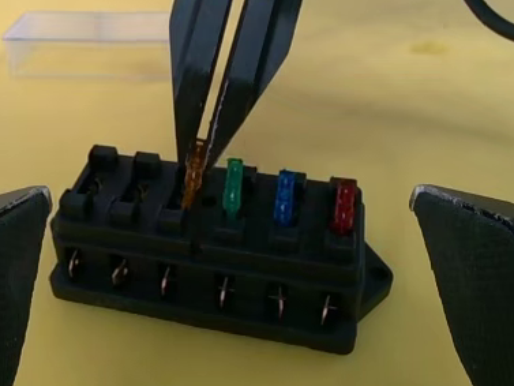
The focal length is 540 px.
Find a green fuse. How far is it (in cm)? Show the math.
Position in the image: (236, 167)
Edges: (230, 218), (235, 159)
Size in the image = sqrt((235 - 230)^2 + (218 - 159)^2) = 59 px
Real size: about 1.8 cm
Depth = focal length * real size / size in the image = 540 * 1.8 / 59 = 16.5 cm
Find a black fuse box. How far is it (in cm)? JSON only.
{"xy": [299, 283], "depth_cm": 14.8}
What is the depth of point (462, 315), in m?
0.087
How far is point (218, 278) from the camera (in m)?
0.157
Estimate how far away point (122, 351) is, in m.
0.157
